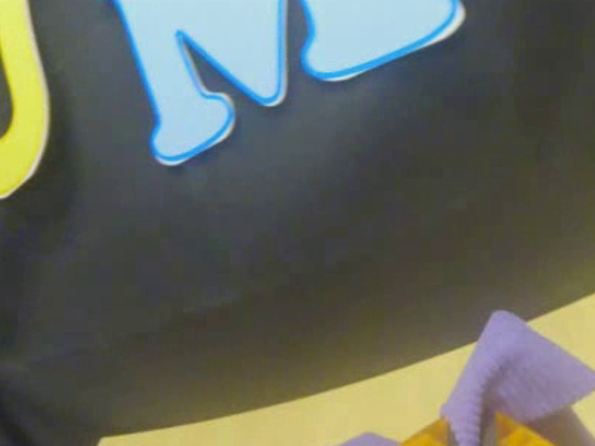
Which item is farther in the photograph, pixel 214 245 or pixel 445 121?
pixel 214 245

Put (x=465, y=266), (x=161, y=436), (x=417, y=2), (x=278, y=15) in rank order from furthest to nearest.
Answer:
1. (x=161, y=436)
2. (x=465, y=266)
3. (x=278, y=15)
4. (x=417, y=2)

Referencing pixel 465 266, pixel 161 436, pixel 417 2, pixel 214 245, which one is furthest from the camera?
pixel 161 436

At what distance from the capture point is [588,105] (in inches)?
14.87

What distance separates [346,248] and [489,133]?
0.197 metres

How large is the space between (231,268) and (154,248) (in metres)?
0.105

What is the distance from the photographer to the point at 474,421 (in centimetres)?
12.7

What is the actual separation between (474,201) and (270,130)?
0.711 ft

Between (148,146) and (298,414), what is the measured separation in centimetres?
39.9

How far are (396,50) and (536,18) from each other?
0.136 m

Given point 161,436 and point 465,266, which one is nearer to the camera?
point 465,266

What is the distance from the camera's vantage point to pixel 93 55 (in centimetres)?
50.8

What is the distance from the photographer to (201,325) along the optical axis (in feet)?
1.910

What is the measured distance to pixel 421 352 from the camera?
53.0 cm

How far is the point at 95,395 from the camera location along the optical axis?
0.678m

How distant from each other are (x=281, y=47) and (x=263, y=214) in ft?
0.623

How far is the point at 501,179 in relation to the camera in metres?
0.427

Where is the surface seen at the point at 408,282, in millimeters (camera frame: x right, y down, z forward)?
(117, 73, 494)

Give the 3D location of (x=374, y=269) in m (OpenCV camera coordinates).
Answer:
(0.080, 0.056, 0.495)

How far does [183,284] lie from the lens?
565 millimetres

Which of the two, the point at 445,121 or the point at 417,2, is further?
the point at 445,121

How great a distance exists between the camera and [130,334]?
624mm

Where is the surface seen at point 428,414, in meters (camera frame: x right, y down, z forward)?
(0.124, 0.231, 0.452)
